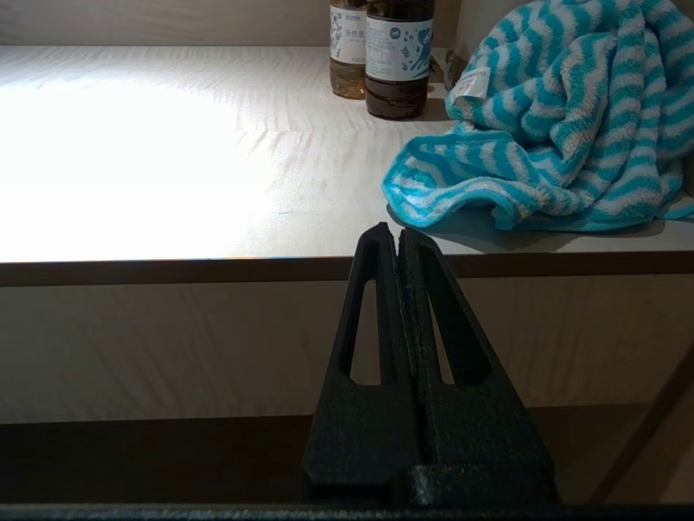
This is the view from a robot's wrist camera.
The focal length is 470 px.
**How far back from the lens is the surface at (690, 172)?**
About 14 in.

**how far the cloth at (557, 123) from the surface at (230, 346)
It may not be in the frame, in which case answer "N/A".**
About 11 in.

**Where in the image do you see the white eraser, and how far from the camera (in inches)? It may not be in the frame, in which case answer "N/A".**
N/A

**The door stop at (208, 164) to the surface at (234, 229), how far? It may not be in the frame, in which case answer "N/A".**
N/A

